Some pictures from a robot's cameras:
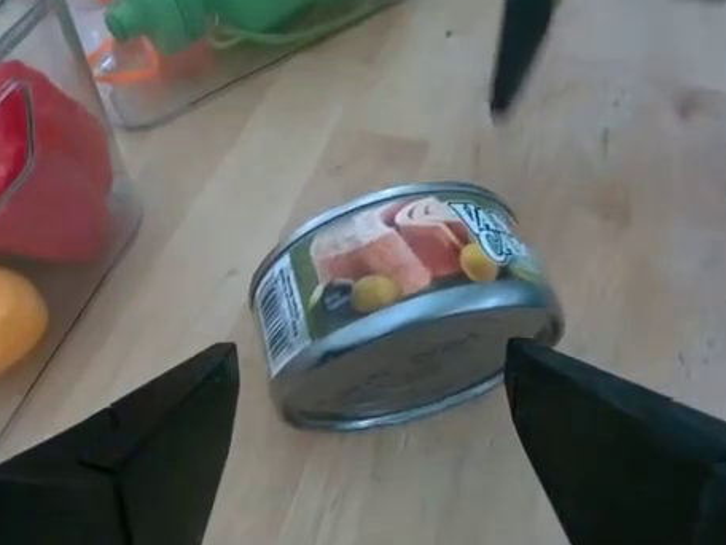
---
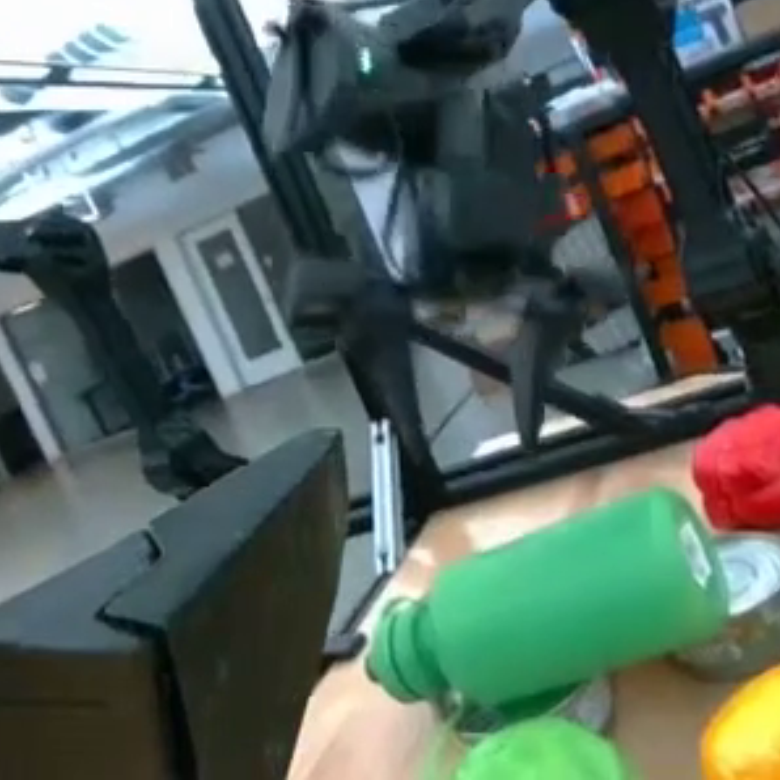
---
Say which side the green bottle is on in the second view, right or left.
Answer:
Right.
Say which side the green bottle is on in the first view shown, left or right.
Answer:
Left.
